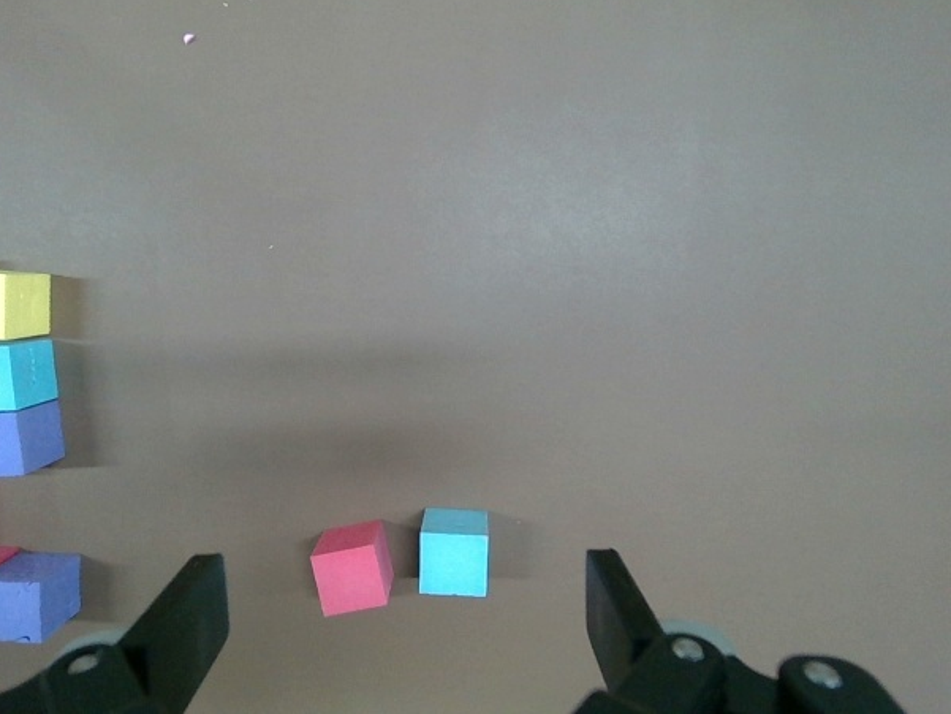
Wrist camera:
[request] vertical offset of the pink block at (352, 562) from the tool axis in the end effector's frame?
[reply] Down 18.8 cm.
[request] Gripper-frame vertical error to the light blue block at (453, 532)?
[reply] Down 16.2 cm.
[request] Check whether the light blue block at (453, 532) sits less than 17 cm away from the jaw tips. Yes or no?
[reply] No.
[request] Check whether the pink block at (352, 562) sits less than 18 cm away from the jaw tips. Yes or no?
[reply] No.
